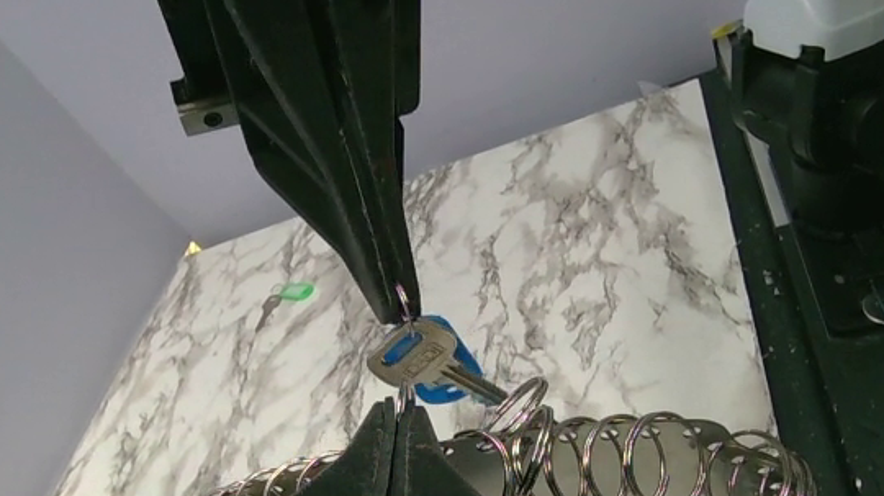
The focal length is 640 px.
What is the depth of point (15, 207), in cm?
73.3
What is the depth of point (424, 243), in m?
0.664
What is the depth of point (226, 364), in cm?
69.6
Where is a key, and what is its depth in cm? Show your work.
Position in the image: (429, 362)
Edges: (435, 383), (446, 329)
Apparent size = sqrt((446 - 435)^2 + (383 - 329)^2) = 55 px
Real size ≈ 1.7 cm
Depth = focal length * real size / apparent size = 640 * 1.7 / 55 = 19.8 cm
